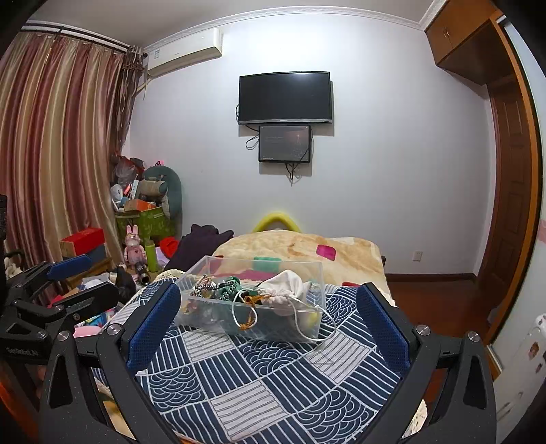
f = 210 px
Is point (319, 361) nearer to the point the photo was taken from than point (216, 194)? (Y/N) Y
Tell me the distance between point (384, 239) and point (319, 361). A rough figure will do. roughly 1.6 m
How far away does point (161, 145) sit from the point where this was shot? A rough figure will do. roughly 1.8 m
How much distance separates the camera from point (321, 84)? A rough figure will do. roughly 1.3 m
